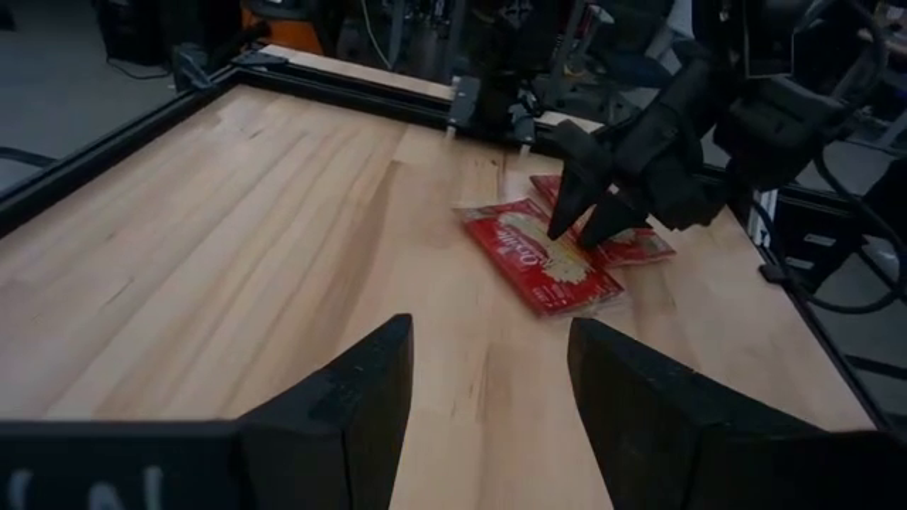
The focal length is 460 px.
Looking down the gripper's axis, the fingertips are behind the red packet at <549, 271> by thirty-one centimetres.
